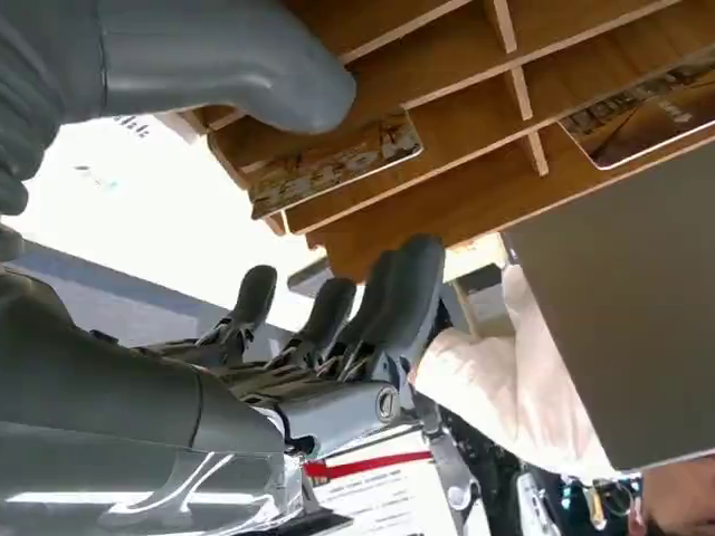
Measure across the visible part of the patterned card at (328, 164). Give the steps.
Actual size ≈ 5.9 cm
Edges: (249, 196), (416, 129)
Apparent size = √((416 − 249)² + (196 − 129)²) = 180 px
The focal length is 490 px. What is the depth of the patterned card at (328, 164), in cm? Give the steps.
Depth = focal length × actual size ÷ apparent size = 490 × 5.9 ÷ 180 = 16.1 cm
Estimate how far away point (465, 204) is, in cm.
20.1
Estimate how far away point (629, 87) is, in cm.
16.4
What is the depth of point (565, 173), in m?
0.189
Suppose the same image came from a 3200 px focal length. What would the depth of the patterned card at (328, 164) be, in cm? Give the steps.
Depth = focal length × actual size ÷ apparent size = 3200 × 5.9 ÷ 180 = 104.9 cm
